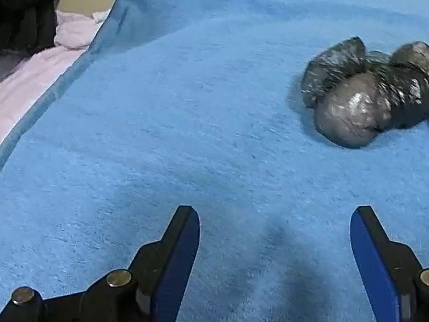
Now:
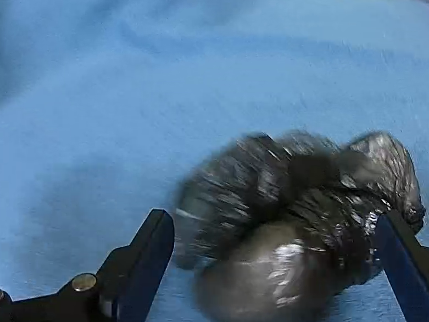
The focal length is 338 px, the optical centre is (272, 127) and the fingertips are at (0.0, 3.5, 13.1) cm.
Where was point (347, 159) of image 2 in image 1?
[401, 53]
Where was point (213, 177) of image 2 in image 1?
[327, 59]
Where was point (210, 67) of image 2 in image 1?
[315, 24]
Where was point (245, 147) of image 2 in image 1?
[345, 45]
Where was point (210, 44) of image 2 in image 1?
[312, 10]
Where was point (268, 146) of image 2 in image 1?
[358, 44]
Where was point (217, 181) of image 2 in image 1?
[329, 60]
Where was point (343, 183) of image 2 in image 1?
[398, 63]
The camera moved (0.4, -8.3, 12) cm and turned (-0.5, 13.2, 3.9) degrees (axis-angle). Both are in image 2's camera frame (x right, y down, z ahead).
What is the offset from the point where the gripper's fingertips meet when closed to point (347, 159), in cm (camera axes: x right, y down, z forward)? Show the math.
Same point in image 1: (401, 53)
Lens distortion: too large to triangulate
Depth by eye ≈ 14.9 cm
Right of the camera = (x - centre x) * depth / focal length = (347 - 272) * 14.9 / 338 = 3.3 cm
Down from the camera = (y - centre y) * depth / focal length = (159 - 127) * 14.9 / 338 = 1.4 cm
From the fingertips = (right, down, depth) - fingertips = (3.3, 1.4, 14.9) - (0.0, 3.5, 13.1) = (3.3, -2.1, 1.8) cm
Between the fingers? no
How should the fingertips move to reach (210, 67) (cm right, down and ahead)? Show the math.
Same point in image 1: (315, 24)
Lens distortion: too large to triangulate
Depth by eye ≈ 29.1 cm
Right of the camera ≈ -5.5 cm
Down from the camera ≈ -5.2 cm
From the fingertips = (right, down, depth) - fingertips = (-5.5, -5.2, 29.1) - (0.0, 3.5, 13.1) = (-5.5, -8.7, 16.0) cm
Between the fingers? no
